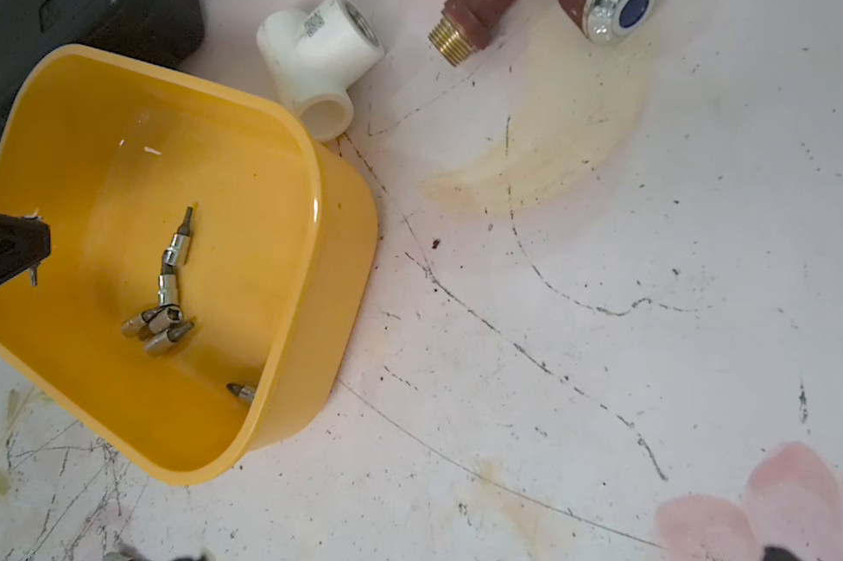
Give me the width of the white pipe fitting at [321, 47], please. 0.059 metres
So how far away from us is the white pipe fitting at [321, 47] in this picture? 0.287 metres
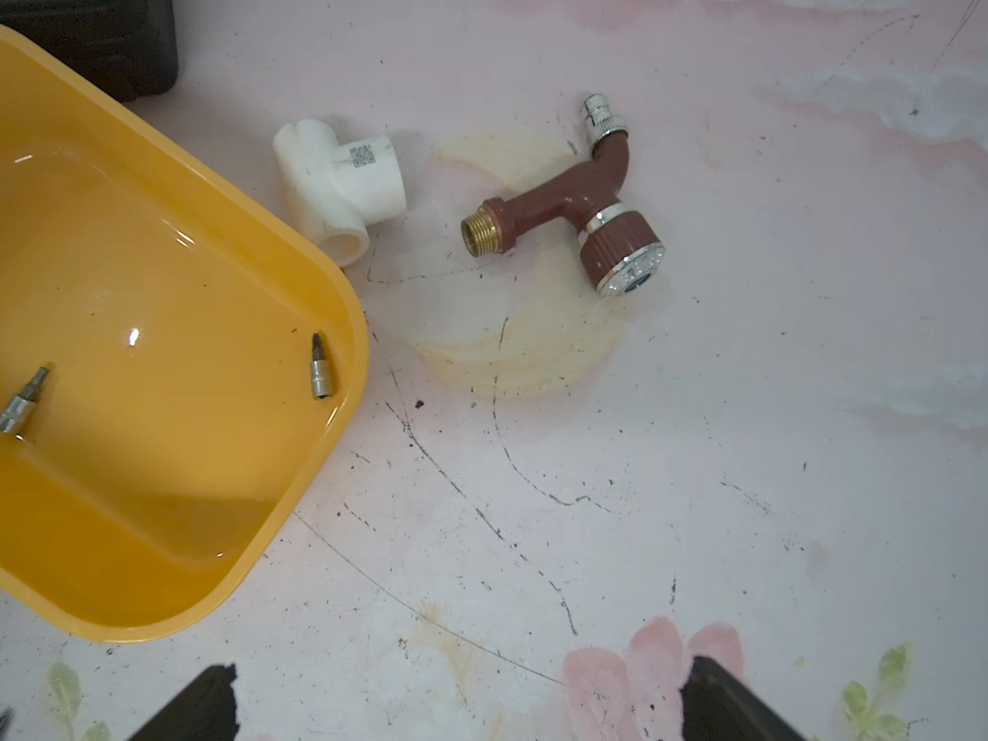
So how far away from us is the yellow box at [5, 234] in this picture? 0.248 metres
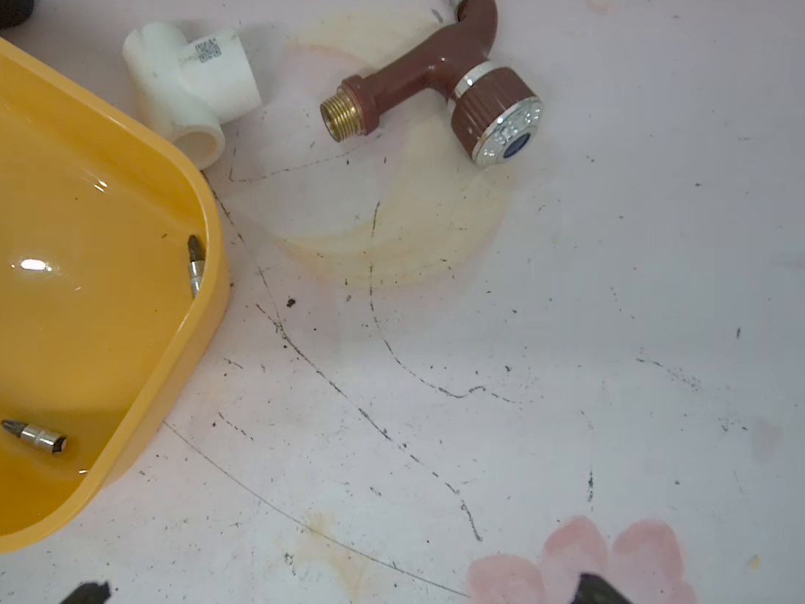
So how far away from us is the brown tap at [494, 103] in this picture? 0.227 metres
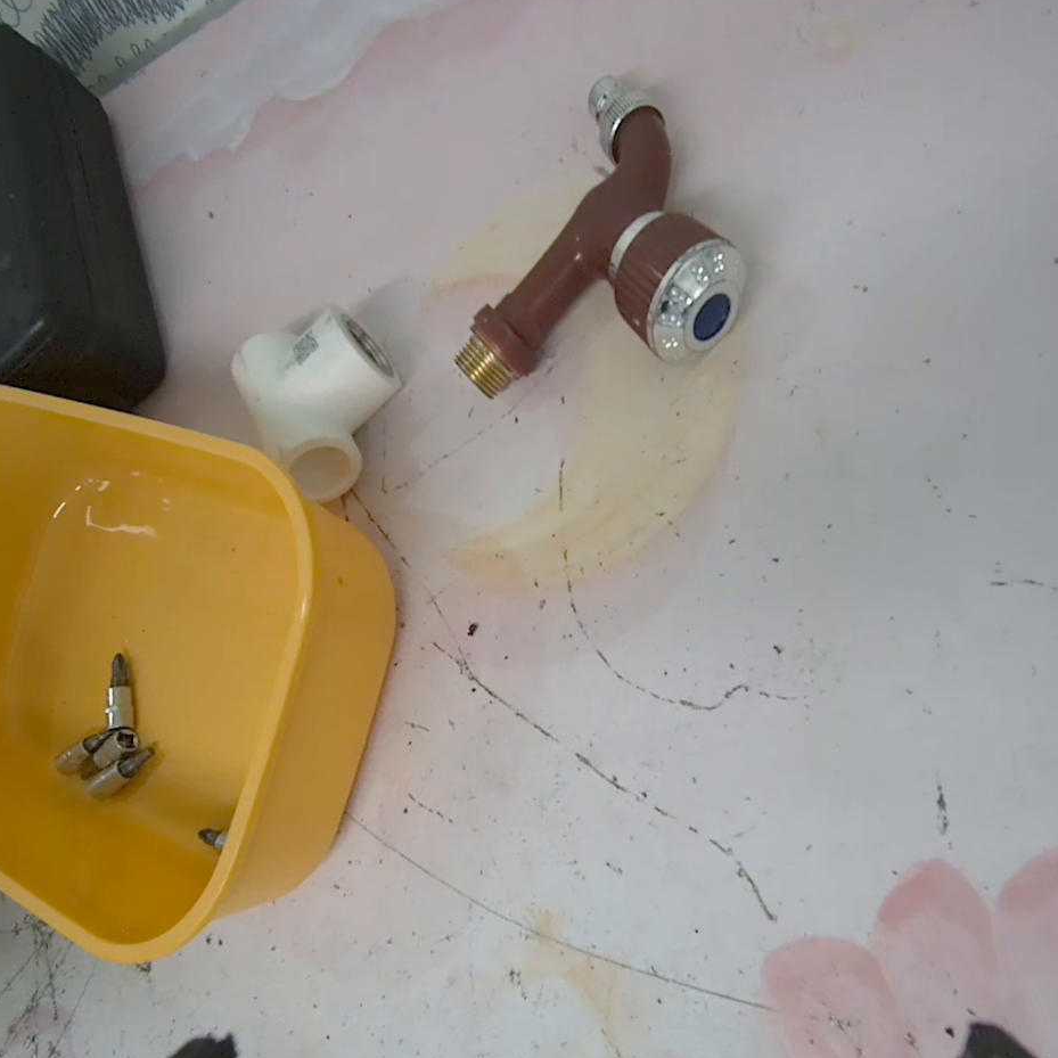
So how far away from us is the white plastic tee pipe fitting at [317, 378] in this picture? 0.290 metres
